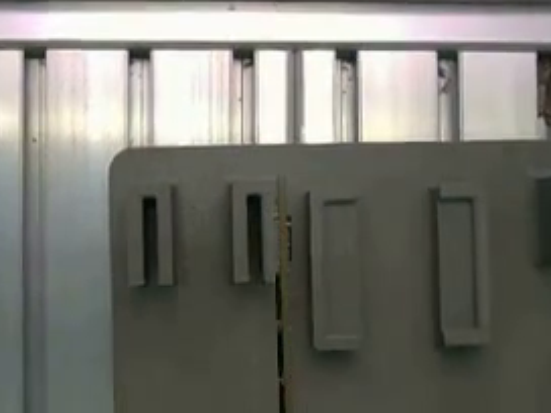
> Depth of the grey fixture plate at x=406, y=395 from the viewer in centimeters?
30.3
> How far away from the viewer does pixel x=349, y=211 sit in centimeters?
29.4
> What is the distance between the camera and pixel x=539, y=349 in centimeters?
30.8
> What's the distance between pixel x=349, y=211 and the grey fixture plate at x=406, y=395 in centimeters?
7.3
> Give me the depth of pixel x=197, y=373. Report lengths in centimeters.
29.8
